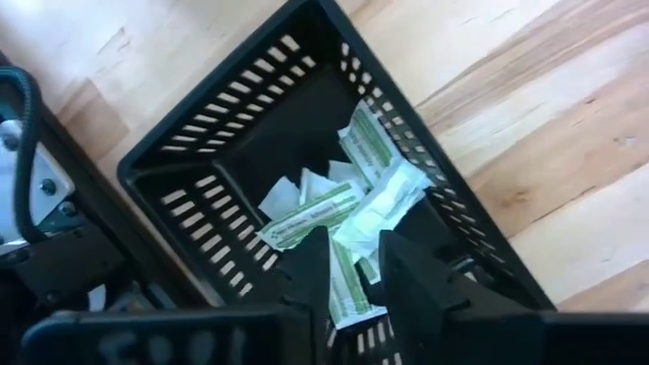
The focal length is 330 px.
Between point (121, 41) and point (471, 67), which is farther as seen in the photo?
point (121, 41)

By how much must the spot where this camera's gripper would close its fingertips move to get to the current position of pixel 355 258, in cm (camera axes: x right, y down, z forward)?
(0.5, 2.0, 6.7)

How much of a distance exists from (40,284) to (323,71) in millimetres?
161

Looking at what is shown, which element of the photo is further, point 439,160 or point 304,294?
point 439,160

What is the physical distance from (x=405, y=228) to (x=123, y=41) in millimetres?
186

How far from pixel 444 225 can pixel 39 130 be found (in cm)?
21.7

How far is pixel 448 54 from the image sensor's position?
15.7 centimetres

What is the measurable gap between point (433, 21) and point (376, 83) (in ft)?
0.218

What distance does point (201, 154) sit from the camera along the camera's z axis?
166 mm

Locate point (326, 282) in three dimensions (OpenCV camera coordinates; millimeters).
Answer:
(0, 22, 74)

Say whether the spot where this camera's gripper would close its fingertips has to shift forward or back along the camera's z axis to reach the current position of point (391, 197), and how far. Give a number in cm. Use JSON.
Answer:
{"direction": "forward", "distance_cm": 5.1}

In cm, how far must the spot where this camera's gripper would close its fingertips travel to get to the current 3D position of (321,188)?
6.5

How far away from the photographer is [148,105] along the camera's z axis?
185 millimetres

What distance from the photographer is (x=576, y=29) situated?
14.7 centimetres

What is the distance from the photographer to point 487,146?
0.535 ft

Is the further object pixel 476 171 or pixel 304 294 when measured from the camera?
pixel 476 171

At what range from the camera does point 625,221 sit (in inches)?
6.33

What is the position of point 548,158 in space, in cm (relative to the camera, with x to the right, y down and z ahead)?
(10.9, -1.3, 16.0)

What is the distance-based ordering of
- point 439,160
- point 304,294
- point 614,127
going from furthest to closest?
point 614,127
point 439,160
point 304,294

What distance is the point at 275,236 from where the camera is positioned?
6.86 inches

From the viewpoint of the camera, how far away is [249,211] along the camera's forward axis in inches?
7.24

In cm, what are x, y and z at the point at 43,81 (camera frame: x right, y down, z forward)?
(-16.8, -6.1, 19.2)

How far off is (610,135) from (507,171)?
48mm

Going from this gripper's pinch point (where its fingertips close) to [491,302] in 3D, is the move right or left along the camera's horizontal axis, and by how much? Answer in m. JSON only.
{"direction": "right", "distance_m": 0.020}

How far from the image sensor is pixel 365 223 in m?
0.167

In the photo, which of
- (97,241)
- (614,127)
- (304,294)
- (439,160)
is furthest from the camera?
(97,241)

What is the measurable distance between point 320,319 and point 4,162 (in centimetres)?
20.7
